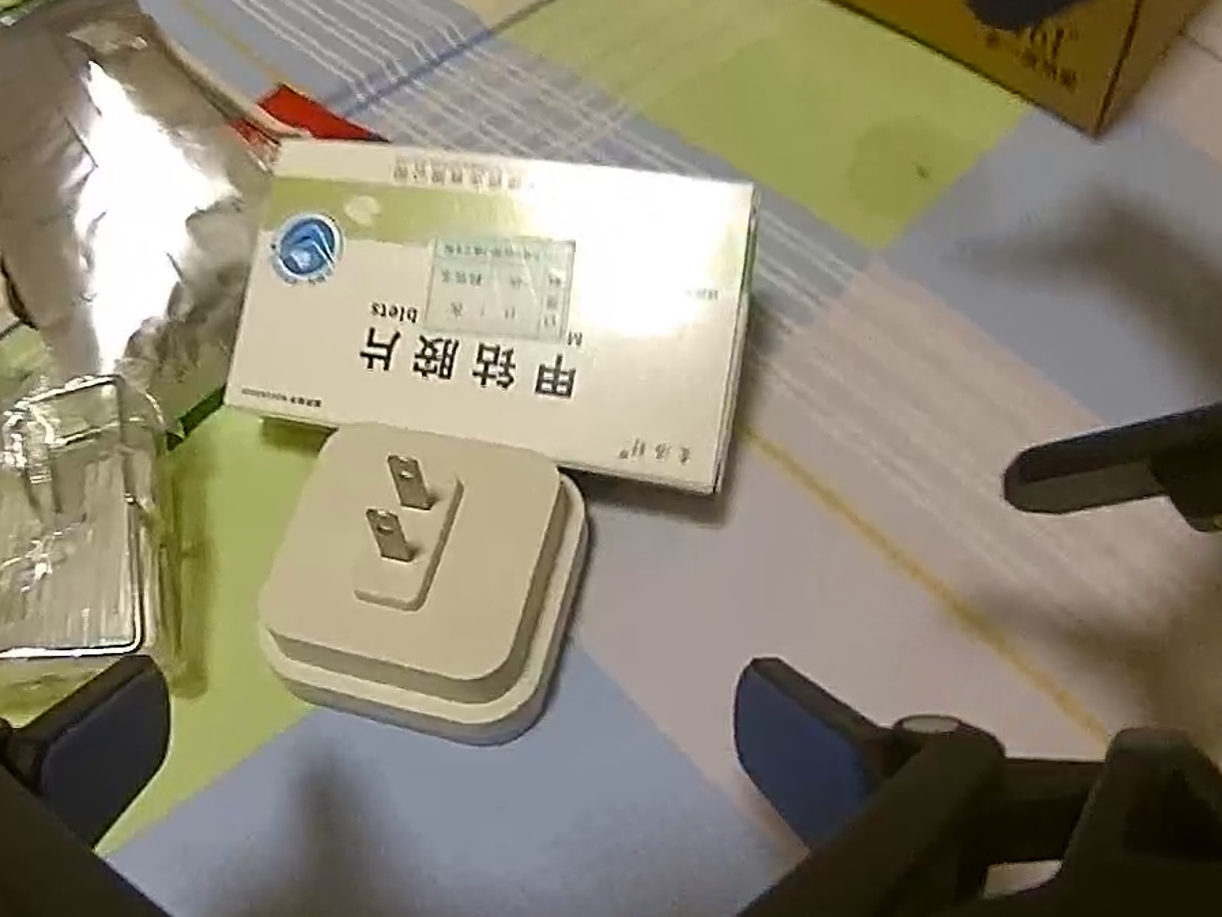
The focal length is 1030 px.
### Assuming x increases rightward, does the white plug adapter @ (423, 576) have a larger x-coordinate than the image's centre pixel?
No.

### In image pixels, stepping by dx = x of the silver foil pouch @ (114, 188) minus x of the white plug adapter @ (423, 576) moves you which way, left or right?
Left.

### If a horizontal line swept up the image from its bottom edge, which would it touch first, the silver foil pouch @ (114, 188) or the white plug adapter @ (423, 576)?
The white plug adapter.

